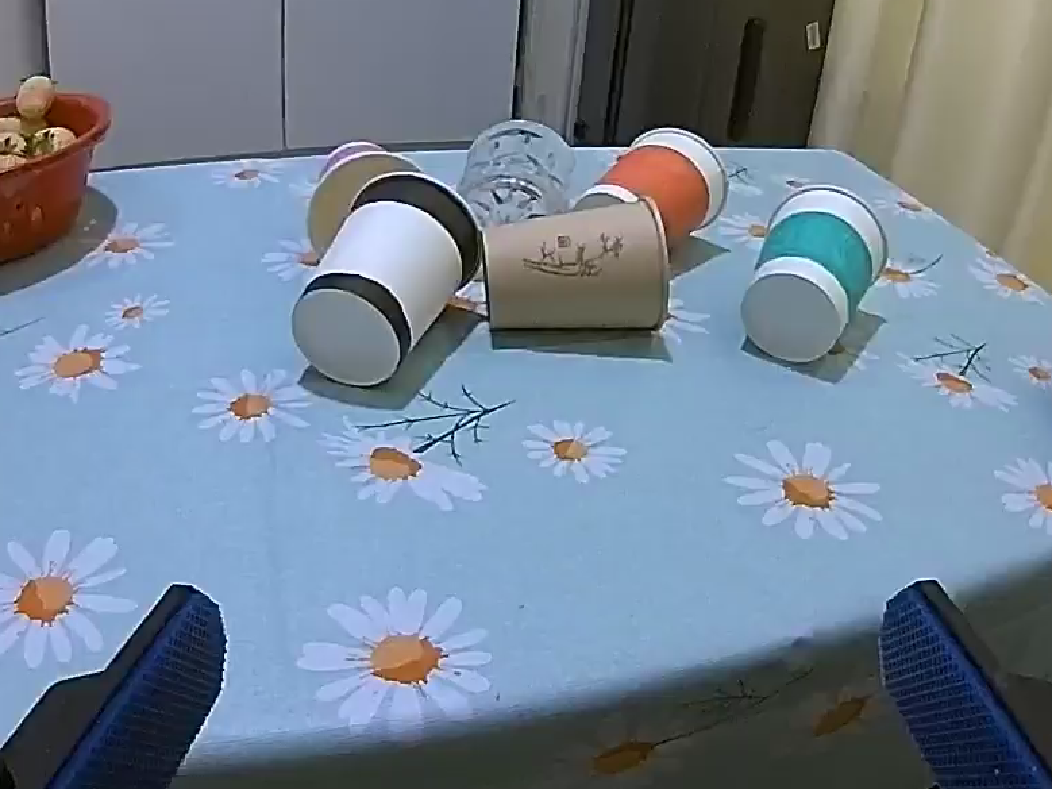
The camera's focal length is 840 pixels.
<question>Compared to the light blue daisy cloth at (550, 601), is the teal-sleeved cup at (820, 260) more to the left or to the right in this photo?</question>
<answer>right</answer>
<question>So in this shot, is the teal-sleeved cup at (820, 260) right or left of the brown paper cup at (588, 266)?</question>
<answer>right</answer>
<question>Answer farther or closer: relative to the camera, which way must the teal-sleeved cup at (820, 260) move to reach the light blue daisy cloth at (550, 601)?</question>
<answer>closer</answer>
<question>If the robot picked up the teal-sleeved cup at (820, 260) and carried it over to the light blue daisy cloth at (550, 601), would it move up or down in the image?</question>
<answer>down</answer>
